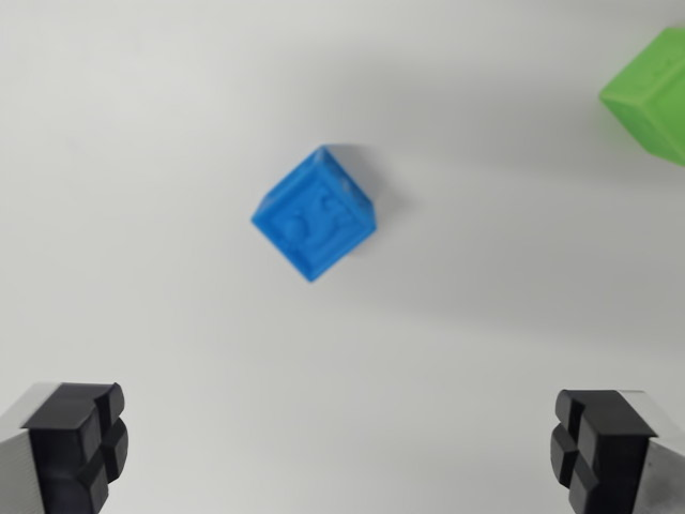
**Question:** How much distance separates the camera from pixel [313, 80]? Use cm.
**Answer:** Measured from the camera, pixel [313, 80] is 33.7 centimeters away.

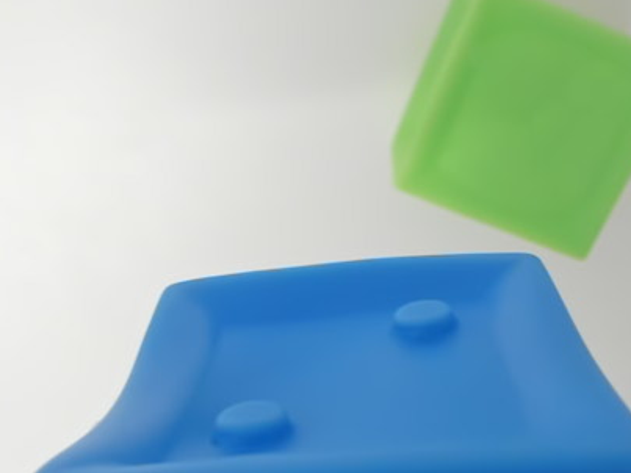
**Question:** How much distance separates the camera from pixel [520, 188]? Use cm.
**Answer:** Measured from the camera, pixel [520, 188] is 19.5 centimeters away.

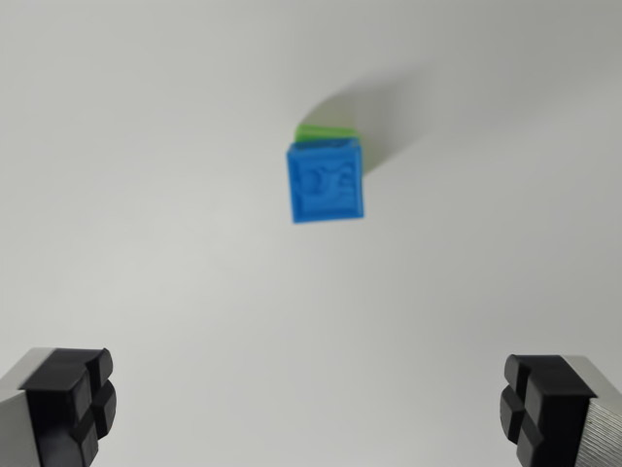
**Question:** How much distance separates the camera from pixel [487, 140]? Use cm.
**Answer:** Measured from the camera, pixel [487, 140] is 44.9 centimeters away.

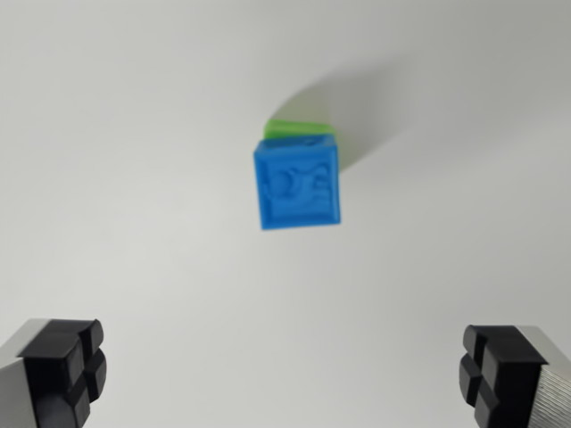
**Question:** How much distance separates the camera from pixel [437, 339]? Use cm.
**Answer:** Measured from the camera, pixel [437, 339] is 44.4 centimeters away.

